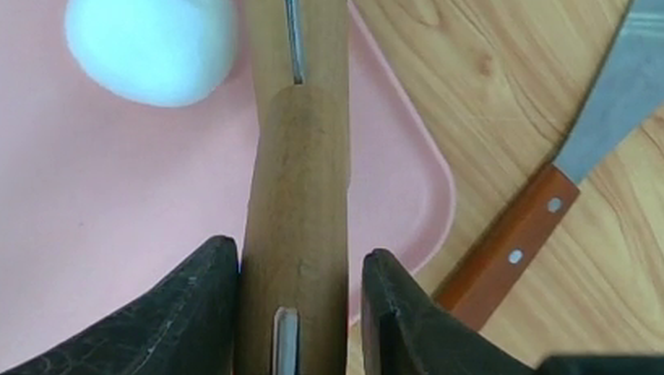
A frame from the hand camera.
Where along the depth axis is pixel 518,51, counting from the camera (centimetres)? ~30.8 centimetres
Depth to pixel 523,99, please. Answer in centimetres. ~31.8 centimetres
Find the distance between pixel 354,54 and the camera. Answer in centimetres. ~27.8 centimetres
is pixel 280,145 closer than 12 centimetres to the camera No
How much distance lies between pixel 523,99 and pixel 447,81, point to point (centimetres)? ~4.2 centimetres
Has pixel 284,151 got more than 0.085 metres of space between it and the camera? Yes
